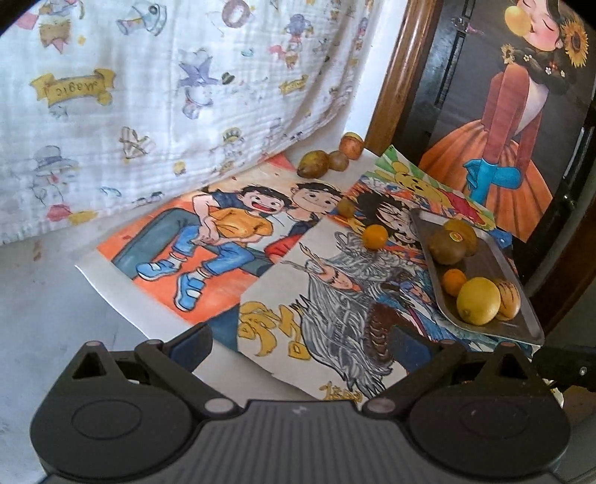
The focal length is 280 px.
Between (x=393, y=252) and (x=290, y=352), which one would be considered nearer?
(x=290, y=352)

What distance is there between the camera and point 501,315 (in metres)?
0.28

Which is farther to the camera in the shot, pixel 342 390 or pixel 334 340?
pixel 334 340

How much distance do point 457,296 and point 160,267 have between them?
32.2 centimetres

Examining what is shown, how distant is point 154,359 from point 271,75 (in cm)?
34.3

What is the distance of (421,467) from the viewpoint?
37 millimetres

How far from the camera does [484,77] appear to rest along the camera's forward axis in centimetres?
63.7

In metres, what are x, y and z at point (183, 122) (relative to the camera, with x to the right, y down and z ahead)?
(-0.112, -0.130, 0.227)

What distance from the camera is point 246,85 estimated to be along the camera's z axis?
267mm

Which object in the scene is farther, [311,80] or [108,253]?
[311,80]

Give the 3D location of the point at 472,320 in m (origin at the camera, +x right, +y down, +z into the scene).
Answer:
(0.196, 0.071, 0.265)

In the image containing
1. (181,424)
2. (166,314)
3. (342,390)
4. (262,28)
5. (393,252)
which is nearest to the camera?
(181,424)

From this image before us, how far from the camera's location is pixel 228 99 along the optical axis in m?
0.26

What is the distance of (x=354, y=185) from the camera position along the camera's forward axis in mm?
514

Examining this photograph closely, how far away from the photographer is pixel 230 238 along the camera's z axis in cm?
29.2

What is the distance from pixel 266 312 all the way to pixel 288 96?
309 millimetres

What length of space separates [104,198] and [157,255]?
75 mm

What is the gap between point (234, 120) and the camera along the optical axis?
28.4 centimetres

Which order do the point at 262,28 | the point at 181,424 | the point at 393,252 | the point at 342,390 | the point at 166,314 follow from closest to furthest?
the point at 181,424
the point at 342,390
the point at 166,314
the point at 262,28
the point at 393,252

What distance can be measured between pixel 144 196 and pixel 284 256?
160 mm

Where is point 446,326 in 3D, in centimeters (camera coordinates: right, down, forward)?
(16.2, 7.6, 27.0)

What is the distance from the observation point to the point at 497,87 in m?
0.64

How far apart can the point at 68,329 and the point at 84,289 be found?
40 mm
